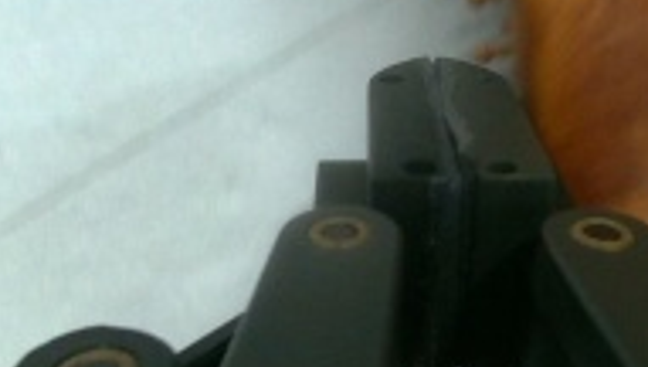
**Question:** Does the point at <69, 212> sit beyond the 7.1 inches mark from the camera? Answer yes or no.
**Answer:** No.

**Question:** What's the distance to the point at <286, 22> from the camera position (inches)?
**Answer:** 5.0 inches.

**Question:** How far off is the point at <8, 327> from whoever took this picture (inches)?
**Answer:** 4.9 inches.

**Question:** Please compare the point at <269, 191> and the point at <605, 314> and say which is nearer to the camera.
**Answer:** The point at <605, 314>.

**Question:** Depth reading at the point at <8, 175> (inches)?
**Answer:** 4.9 inches.

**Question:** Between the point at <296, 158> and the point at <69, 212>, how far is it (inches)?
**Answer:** 1.5 inches.

